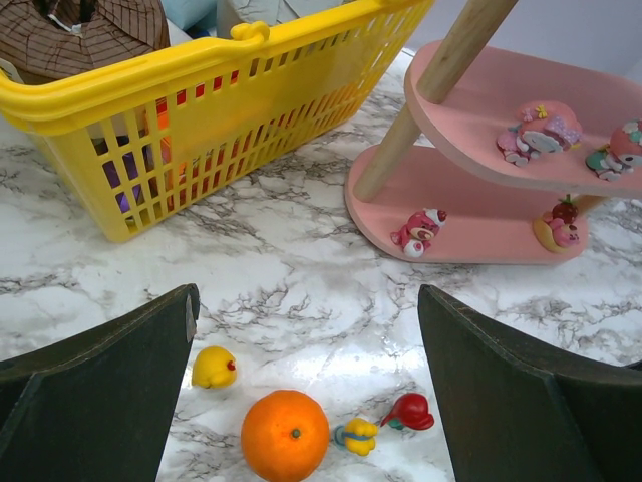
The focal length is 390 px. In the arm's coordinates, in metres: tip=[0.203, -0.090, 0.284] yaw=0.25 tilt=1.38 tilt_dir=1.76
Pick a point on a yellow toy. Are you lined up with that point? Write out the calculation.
Yellow toy: pixel (215, 369)
Going straight down, the gripper lands at: (234, 394)
Error right in the picture ~ -0.022 m
Error up in the picture ~ 0.013 m
Picture right, in the arm's axes = (cos(yaw), sin(yaw)) = (cos(0.25), sin(0.25)) = (0.969, 0.247)
Picture up, in the arm's axes = (-sin(yaw), cos(yaw)) = (-0.247, 0.969)
Move = error right * picture right + error up * picture up = -0.022 * (0.969, 0.247) + 0.013 * (-0.247, 0.969) = (-0.025, 0.007) m
New position = tip + move = (0.203, -0.090) + (-0.025, 0.007) = (0.178, -0.083) m
Length of the move = sqrt((-0.025)**2 + 0.007**2) = 0.026 m
Lined up (within 0.02 m)? 0.026 >= 0.02, so no
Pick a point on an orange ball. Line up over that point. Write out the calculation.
Orange ball: pixel (286, 427)
Going straight down, the gripper lands at: (234, 394)
Error right in the picture ~ 0.038 m
Error up in the picture ~ -0.031 m
Picture right, in the arm's axes = (cos(yaw), sin(yaw)) = (cos(0.25), sin(0.25)) = (0.969, 0.247)
Picture up, in the arm's axes = (-sin(yaw), cos(yaw)) = (-0.247, 0.969)
Move = error right * picture right + error up * picture up = 0.038 * (0.969, 0.247) + (-0.031) * (-0.247, 0.969) = (0.044, -0.021) m
New position = tip + move = (0.203, -0.090) + (0.044, -0.021) = (0.247, -0.111) m
Length of the move = sqrt(0.044**2 + (-0.021)**2) = 0.049 m
Lined up to begin with (within 0.02 m)? 0.049 >= 0.02, so no
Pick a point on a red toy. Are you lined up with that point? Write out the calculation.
Red toy: pixel (408, 412)
Going straight down, the gripper lands at: (234, 394)
Error right in the picture ~ 0.163 m
Error up in the picture ~ -0.015 m
Picture right, in the arm's axes = (cos(yaw), sin(yaw)) = (cos(0.25), sin(0.25)) = (0.969, 0.247)
Picture up, in the arm's axes = (-sin(yaw), cos(yaw)) = (-0.247, 0.969)
Move = error right * picture right + error up * picture up = 0.163 * (0.969, 0.247) + (-0.015) * (-0.247, 0.969) = (0.162, 0.026) m
New position = tip + move = (0.203, -0.090) + (0.162, 0.026) = (0.365, -0.064) m
Length of the move = sqrt(0.162**2 + 0.026**2) = 0.164 m
Lined up (within 0.02 m)? 0.164 >= 0.02, so no
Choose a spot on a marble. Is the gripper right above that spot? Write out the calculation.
Marble: pixel (313, 308)
Going straight down, the gripper lands at: (234, 394)
Error right in the picture ~ 0.078 m
Error up in the picture ~ 0.096 m
Picture right, in the arm's axes = (cos(yaw), sin(yaw)) = (cos(0.25), sin(0.25)) = (0.969, 0.247)
Picture up, in the arm's axes = (-sin(yaw), cos(yaw)) = (-0.247, 0.969)
Move = error right * picture right + error up * picture up = 0.078 * (0.969, 0.247) + 0.096 * (-0.247, 0.969) = (0.052, 0.112) m
New position = tip + move = (0.203, -0.090) + (0.052, 0.112) = (0.255, 0.022) m
Length of the move = sqrt(0.052**2 + 0.112**2) = 0.123 m
Lined up (within 0.02 m)? 0.123 >= 0.02, so no
